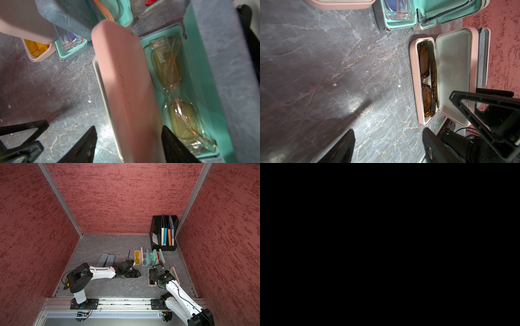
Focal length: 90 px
The z-distance from the camera to the point at column 88, row 33 is 0.118 meters.
Given the point at column 195, row 147 and the point at column 119, row 88, the farther one from the lens is the point at column 195, row 147.
Going straight from the point at column 46, row 17 to the point at column 222, row 61 covers 0.135 meters.
Of the point at column 205, row 108 and the point at column 46, row 17, the shallower in depth is the point at column 46, row 17.
The camera sees the point at column 222, row 61 at a depth of 0.053 meters.
